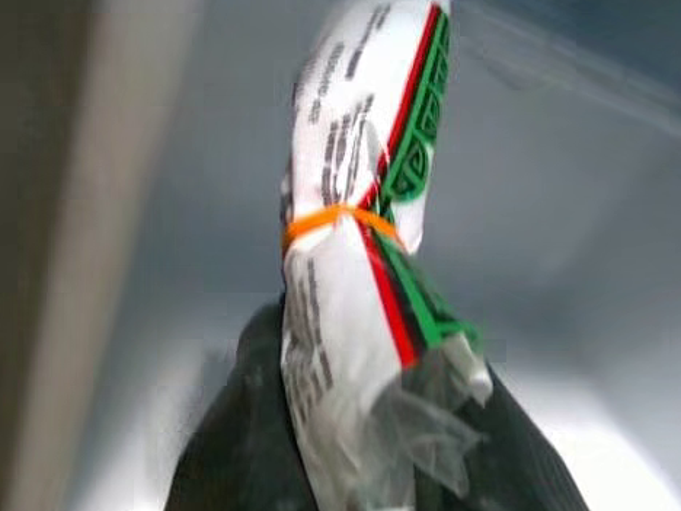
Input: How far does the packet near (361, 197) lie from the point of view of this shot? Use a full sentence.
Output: The packet near (361, 197) has a depth from the camera of 87 mm.
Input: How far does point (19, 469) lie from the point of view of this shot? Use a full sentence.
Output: Point (19, 469) has a depth from the camera of 156 mm.
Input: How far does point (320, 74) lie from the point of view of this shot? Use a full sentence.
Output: Point (320, 74) has a depth from the camera of 108 mm.
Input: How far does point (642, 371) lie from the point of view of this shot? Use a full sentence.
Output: Point (642, 371) has a depth from the camera of 407 mm.
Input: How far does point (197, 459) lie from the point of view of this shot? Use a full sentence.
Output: Point (197, 459) has a depth from the camera of 64 mm.
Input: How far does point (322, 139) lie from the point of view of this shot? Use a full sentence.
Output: Point (322, 139) has a depth from the camera of 96 mm.
